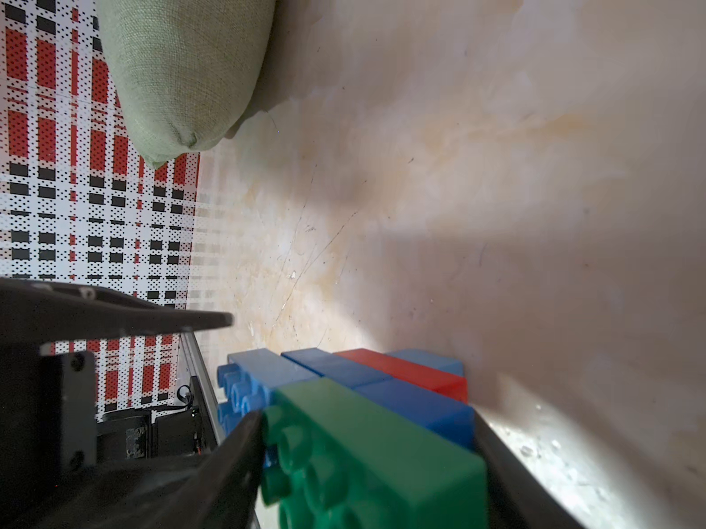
Query: Determine whether the green brick is within 20 millimetres of the end-effector fingertips.
Result: nope
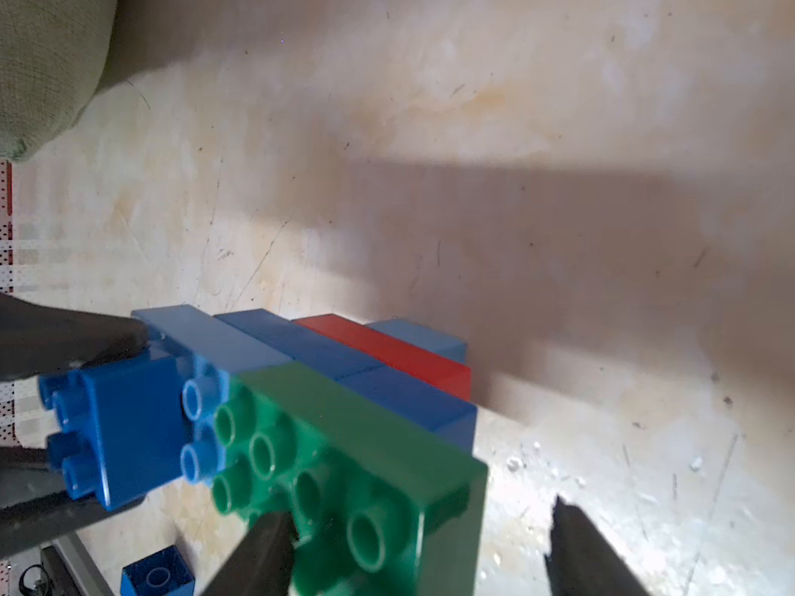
Query: Determine whether the green brick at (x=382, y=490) is within 40 millimetres of the end-effector fingertips.
Result: yep
